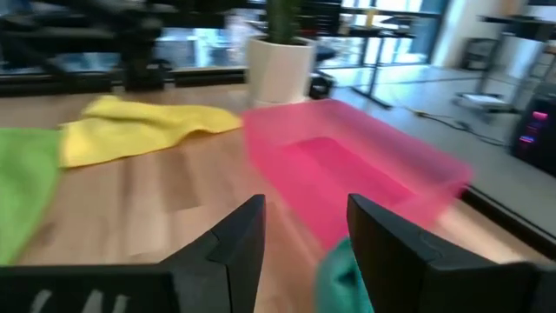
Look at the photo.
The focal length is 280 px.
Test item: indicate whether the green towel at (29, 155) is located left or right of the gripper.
Left for the green towel at (29, 155).
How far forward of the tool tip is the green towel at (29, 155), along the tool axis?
The green towel at (29, 155) is 24.0 centimetres ahead.
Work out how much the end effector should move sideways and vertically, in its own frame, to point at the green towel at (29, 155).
It's 33.5 centimetres to the left and 6.8 centimetres down in the gripper's frame.
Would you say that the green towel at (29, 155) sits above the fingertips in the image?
Yes.
